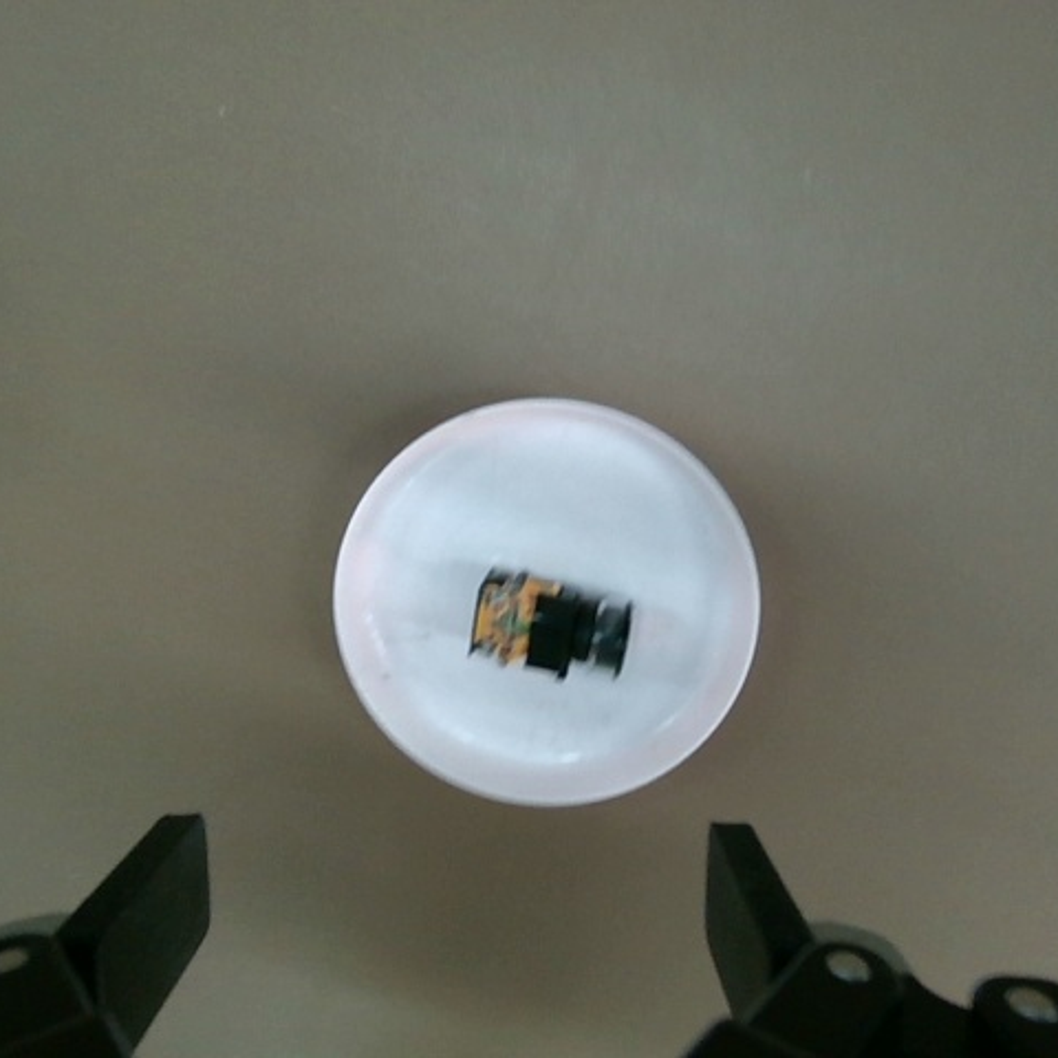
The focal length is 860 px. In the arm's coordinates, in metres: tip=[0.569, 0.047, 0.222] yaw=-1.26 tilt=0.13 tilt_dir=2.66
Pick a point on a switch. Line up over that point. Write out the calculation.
Switch: at (547, 629)
Going straight down, the gripper lands at: (538, 564)
Gap right in the image ≈ 0.006 m
Gap up in the image ≈ -0.022 m
Image right, in the arm's axes = (cos(yaw), sin(yaw)) = (cos(-1.26), sin(-1.26)) = (0.306, -0.952)
Image up, in the arm's axes = (-sin(yaw), cos(yaw)) = (0.952, 0.306)
Move = gap right × image right + gap up × image up = 0.006 × (0.306, -0.952) + (-0.022) × (0.952, 0.306) = (-0.019, -0.012) m
Goal = tip + move = (0.569, 0.047) + (-0.019, -0.012) = (0.550, 0.035) m
Length of the move = √((-0.019)² + (-0.012)²) = 0.022 m
Lined up to begin with (within 0.02 m)? 0.022 ≥ 0.02, so no
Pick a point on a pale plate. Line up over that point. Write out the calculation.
Pale plate: at (439, 728)
Going straight down, the gripper lands at: (538, 564)
Gap right in the image ≈ -0.047 m
Gap up in the image ≈ -0.080 m
Image right, in the arm's axes = (cos(yaw), sin(yaw)) = (cos(-1.26), sin(-1.26)) = (0.306, -0.952)
Image up, in the arm's axes = (-sin(yaw), cos(yaw)) = (0.952, 0.306)
Move = gap right × image right + gap up × image up = -0.047 × (0.306, -0.952) + (-0.080) × (0.952, 0.306) = (-0.091, 0.020) m
Goal = tip + move = (0.569, 0.047) + (-0.091, 0.020) = (0.478, 0.067) m
Length of the move = √((-0.091)² + 0.020²) = 0.093 m
Lined up to begin with (within 0.02 m)? 0.093 ≥ 0.02, so no
